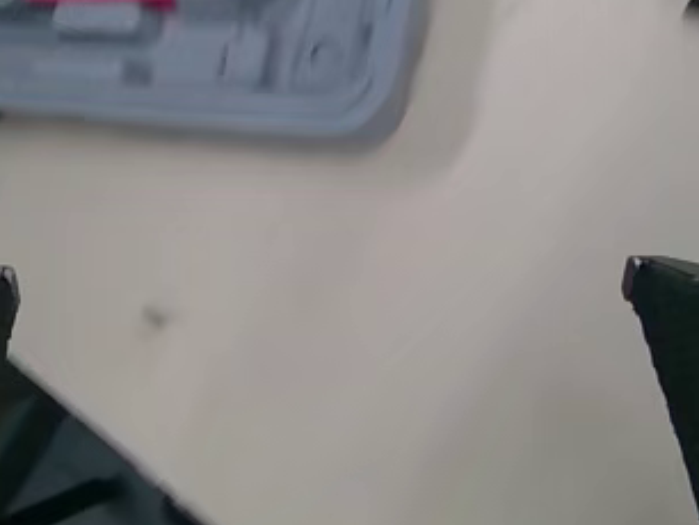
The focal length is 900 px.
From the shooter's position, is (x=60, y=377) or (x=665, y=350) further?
(x=60, y=377)

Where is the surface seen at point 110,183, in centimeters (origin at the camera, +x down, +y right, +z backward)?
(-2.1, -6.3, -23.0)

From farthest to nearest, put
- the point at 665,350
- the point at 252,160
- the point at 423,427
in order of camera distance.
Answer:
the point at 252,160 > the point at 423,427 > the point at 665,350

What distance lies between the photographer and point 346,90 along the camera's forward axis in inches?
8.04

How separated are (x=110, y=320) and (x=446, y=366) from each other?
0.278 feet

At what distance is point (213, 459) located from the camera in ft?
0.678

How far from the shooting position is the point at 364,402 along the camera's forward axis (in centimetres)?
19.9

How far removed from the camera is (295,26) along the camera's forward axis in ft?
0.730

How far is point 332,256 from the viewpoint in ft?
0.685

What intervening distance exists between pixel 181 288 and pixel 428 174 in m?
0.066

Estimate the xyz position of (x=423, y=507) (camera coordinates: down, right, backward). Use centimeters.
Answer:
(5.0, 1.5, -19.1)

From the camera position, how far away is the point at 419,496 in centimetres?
19.2

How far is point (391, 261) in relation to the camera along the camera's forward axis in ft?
0.670

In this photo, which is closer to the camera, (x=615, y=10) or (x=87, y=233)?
(x=615, y=10)

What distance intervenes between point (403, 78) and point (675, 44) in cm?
5.7

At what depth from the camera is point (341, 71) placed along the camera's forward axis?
0.217 metres

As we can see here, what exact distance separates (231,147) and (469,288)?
6.9cm

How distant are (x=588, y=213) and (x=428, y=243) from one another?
0.112ft

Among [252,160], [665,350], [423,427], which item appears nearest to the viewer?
[665,350]

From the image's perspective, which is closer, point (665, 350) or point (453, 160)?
point (665, 350)

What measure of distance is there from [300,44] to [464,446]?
104 millimetres

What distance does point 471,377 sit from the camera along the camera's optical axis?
193 mm

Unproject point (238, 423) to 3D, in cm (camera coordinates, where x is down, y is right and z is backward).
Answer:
(3.7, -2.6, -20.7)
